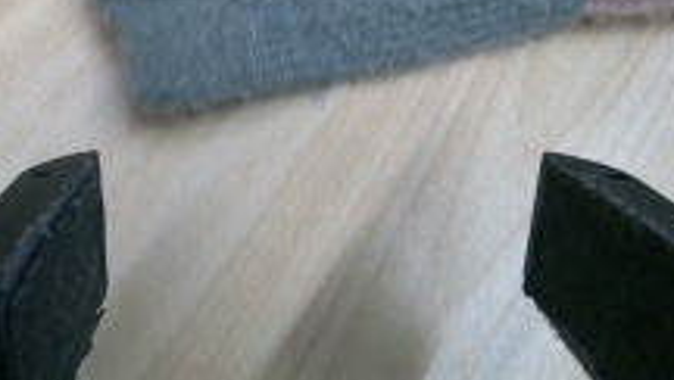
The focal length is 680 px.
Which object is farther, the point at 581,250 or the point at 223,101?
the point at 223,101

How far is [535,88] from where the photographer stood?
151 mm

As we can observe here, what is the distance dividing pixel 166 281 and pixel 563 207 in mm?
66

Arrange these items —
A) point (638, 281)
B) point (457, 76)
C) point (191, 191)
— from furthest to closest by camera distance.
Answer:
point (457, 76)
point (191, 191)
point (638, 281)

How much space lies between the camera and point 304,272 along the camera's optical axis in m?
0.125

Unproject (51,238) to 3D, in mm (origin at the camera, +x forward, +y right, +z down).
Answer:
(71, -31, 5)

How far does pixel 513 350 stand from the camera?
0.426 feet

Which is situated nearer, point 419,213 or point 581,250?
point 581,250

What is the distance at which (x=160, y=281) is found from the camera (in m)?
0.118

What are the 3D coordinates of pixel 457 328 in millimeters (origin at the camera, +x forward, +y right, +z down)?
(129, 21, 25)

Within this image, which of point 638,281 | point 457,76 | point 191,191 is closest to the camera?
point 638,281

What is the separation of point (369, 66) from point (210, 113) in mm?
34

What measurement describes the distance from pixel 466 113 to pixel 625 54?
44 mm

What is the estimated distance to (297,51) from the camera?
0.133m

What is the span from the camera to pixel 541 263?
98 mm

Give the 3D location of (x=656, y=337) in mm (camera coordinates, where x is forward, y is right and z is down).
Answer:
(77, 33, 16)

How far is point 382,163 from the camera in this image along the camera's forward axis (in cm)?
13.6

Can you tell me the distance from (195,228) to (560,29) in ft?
0.310

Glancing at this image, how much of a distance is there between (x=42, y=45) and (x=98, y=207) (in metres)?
0.056

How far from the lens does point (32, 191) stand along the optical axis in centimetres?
7.7

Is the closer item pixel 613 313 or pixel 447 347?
pixel 613 313

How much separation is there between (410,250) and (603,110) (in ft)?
0.187

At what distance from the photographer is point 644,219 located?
0.079m
